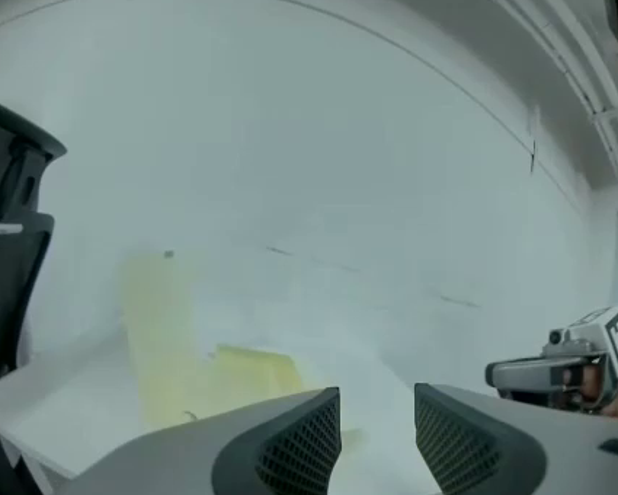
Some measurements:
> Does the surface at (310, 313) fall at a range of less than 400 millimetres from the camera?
nope
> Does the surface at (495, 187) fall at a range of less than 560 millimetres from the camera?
nope
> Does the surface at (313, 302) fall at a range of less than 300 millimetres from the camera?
nope
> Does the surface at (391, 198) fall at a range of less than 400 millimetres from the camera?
nope
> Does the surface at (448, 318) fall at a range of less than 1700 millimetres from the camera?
yep
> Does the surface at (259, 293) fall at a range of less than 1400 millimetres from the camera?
yep
